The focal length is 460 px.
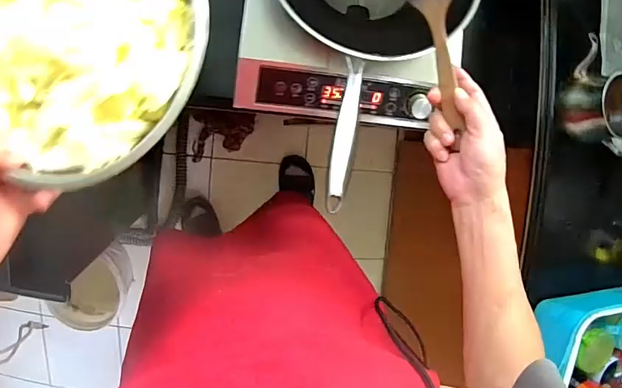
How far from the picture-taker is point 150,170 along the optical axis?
1.322 meters

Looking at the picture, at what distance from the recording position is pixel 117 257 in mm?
1256

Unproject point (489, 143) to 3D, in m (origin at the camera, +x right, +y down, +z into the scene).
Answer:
(0.187, -0.052, 0.451)

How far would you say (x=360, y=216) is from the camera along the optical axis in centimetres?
150.4

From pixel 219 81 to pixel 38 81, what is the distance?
54.5 centimetres

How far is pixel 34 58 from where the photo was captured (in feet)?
0.969

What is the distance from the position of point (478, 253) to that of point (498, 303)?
0.187ft

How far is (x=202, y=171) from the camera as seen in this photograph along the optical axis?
1.405m

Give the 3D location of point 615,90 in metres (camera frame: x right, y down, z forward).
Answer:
(0.535, -0.169, 0.651)

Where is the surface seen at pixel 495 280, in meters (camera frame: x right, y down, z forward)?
(0.188, 0.092, 0.434)

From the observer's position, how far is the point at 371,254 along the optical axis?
1.530 metres

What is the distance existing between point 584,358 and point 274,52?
2.352 ft

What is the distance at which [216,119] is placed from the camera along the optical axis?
54.61 inches

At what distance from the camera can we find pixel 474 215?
0.457m

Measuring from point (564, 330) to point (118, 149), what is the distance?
67.7 centimetres

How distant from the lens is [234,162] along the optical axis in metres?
1.415
